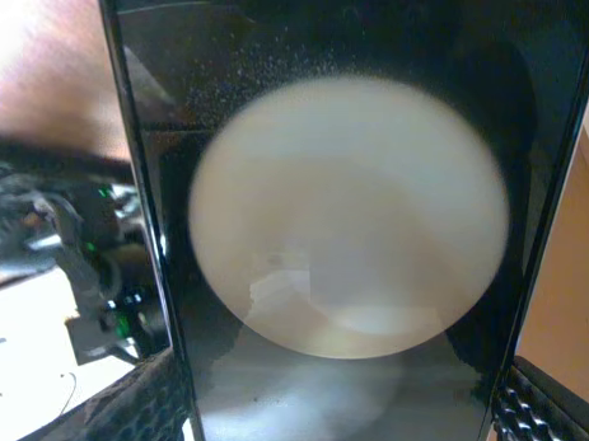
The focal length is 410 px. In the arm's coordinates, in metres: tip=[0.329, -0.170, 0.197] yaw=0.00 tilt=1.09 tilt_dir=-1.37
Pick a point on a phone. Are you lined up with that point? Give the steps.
Phone: at (349, 57)
Going straight down, the gripper lands at: (345, 375)
Gap right in the picture: about 0.021 m
Gap up in the picture: about 0.034 m
Picture right, in the arm's axes = (cos(yaw), sin(yaw)) = (cos(0.00), sin(0.00)) = (1.000, 0.000)
Picture up, in the arm's axes = (-sin(yaw), cos(yaw)) = (0.000, 1.000)
Move = gap right * picture right + gap up * picture up = 0.021 * (1.000, 0.000) + 0.034 * (0.000, 1.000) = (0.021, 0.034) m
Goal = tip + move = (0.329, -0.170) + (0.021, 0.034) = (0.350, -0.136) m
Length of the move = sqrt(0.021^2 + 0.034^2) = 0.040 m
Lined up (within 0.02 m)? 0.040 >= 0.02, so no
